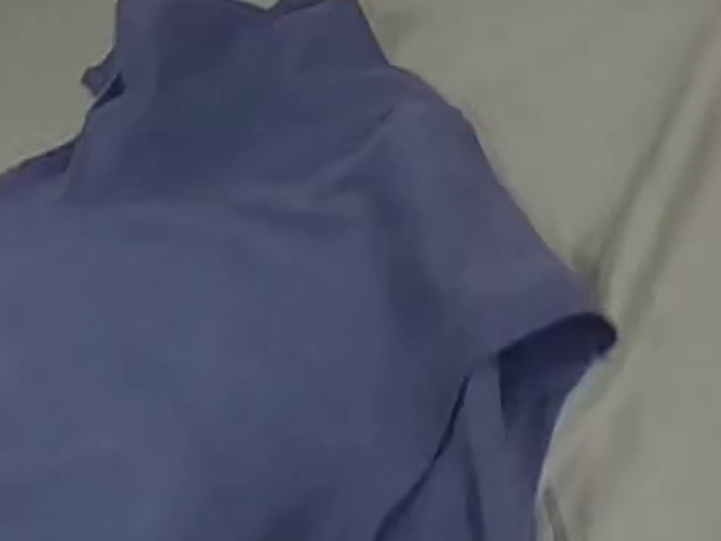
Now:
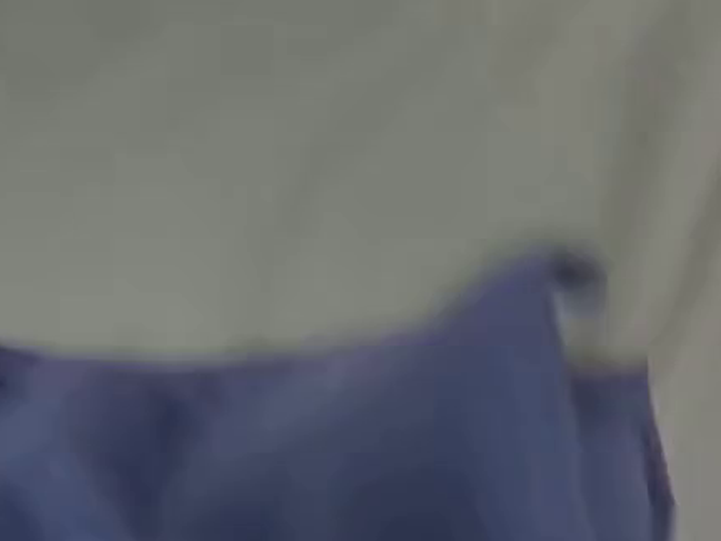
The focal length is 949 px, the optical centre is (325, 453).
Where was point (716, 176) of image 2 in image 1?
out of view
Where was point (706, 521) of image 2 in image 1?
out of view
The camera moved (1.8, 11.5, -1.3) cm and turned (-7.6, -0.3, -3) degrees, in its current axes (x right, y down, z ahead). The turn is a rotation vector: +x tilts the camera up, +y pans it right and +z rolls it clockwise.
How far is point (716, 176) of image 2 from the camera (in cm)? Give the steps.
In image 1: out of view, so can't triangulate
Depth by eye ≈ 22.0 cm
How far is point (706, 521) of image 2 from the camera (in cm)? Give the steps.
In image 1: out of view, so can't triangulate
Depth by eye ≈ 17.5 cm
